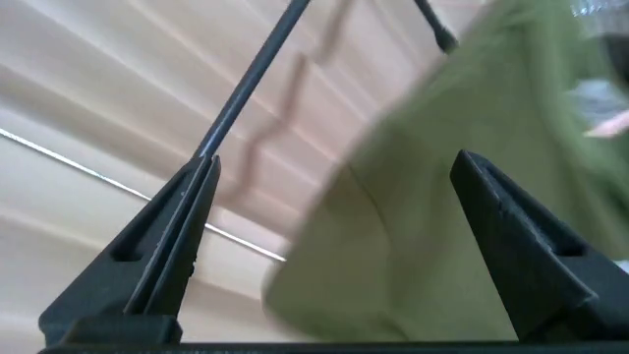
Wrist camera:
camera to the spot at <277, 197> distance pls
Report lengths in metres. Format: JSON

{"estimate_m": 0.772}

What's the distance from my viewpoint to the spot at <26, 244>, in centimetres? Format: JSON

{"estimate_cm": 49.0}

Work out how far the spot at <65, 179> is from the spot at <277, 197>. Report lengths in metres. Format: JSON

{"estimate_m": 0.410}

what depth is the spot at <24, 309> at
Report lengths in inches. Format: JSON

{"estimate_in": 19.3}

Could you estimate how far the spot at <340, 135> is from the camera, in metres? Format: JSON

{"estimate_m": 0.813}

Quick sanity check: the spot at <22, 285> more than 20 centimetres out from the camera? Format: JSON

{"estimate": true}

